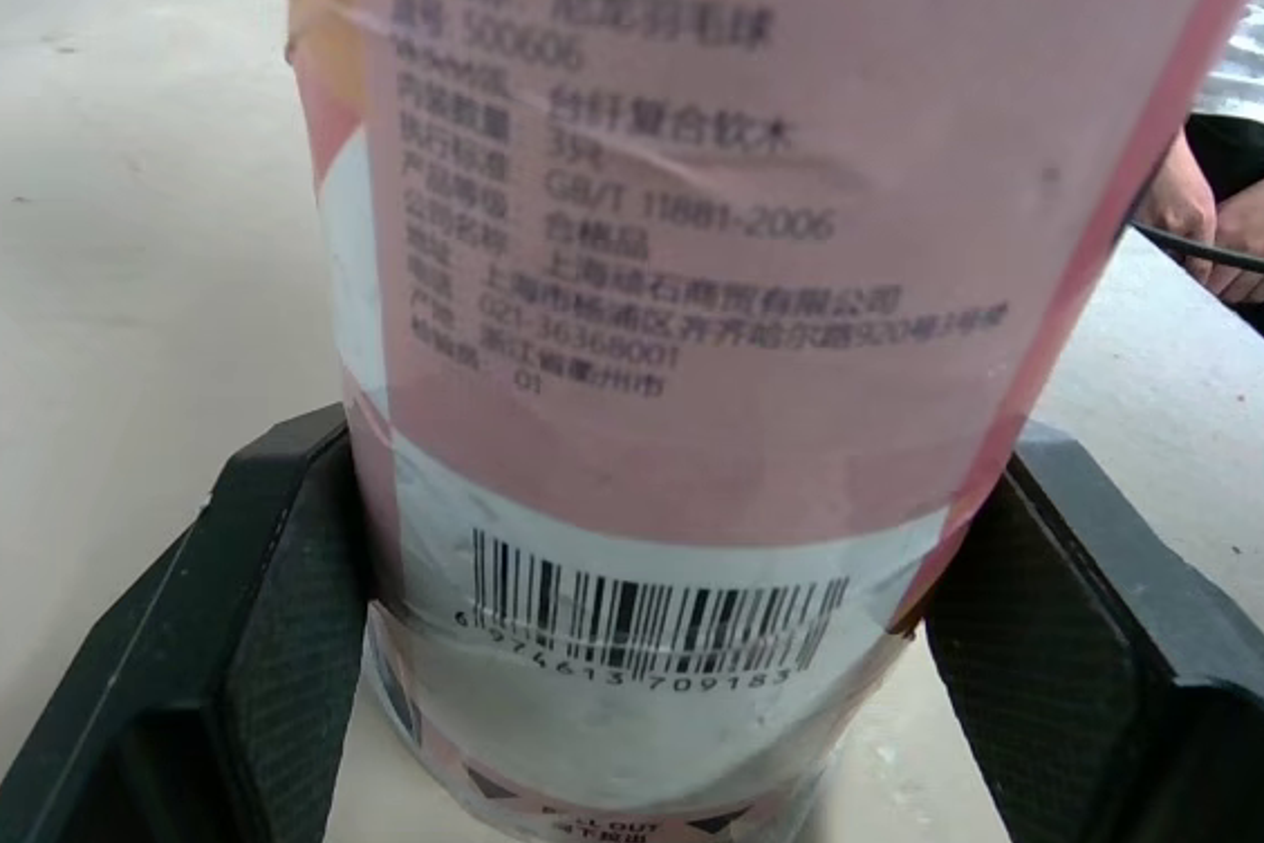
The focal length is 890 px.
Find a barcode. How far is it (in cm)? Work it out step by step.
Position in the image: (628, 626)
Edges: (472, 593), (824, 638)
Size in the image = √((824 − 472)² + (638 − 593)²) = 355 px
Real size ≈ 2.7 cm
Distance from the camera = focal length × real size / size in the image = 890 × 2.7 / 355 = 6.8 cm
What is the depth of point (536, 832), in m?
0.086
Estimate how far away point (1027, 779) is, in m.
0.069
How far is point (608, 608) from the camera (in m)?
0.063
